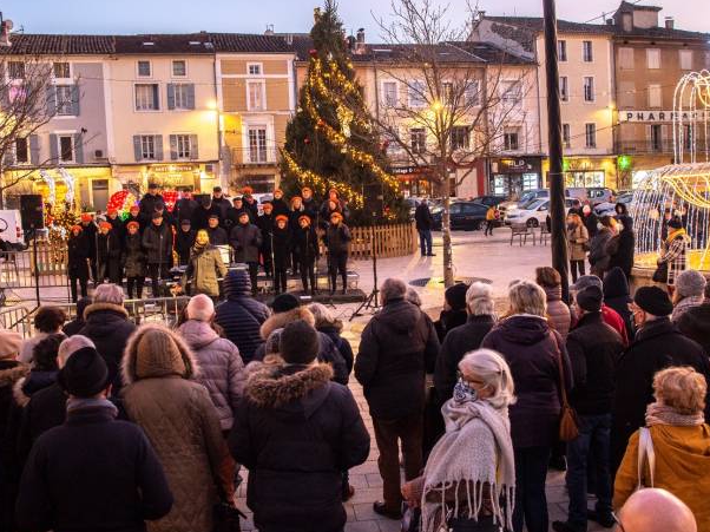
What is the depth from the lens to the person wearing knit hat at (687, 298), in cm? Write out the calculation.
Opposite edges: (682, 271), (677, 321)
Actual size across the line of sight ≈ 35.8 cm
Apparent size = √((682 − 677)² + (321 − 271)²) = 50 px
Focal length ≈ 840 px
Distance from the camera = focal length × actual size ÷ apparent size = 840 × 35.8 ÷ 50 = 601.4 cm
